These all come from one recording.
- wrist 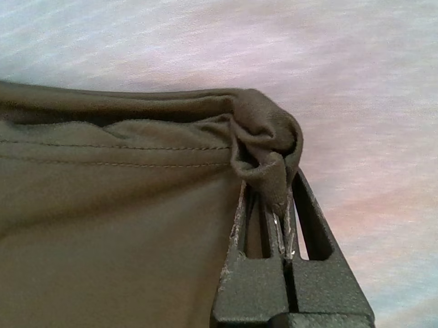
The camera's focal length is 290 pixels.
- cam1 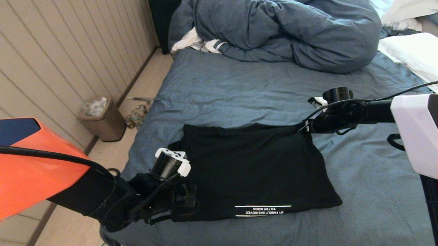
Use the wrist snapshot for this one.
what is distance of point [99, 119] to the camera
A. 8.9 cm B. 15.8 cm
B
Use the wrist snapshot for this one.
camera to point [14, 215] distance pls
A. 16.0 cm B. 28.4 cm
A
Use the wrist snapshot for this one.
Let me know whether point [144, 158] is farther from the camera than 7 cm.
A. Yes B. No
A
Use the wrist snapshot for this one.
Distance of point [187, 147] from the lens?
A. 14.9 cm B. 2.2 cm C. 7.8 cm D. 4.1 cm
A
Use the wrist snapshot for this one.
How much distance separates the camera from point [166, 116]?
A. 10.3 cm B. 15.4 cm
B
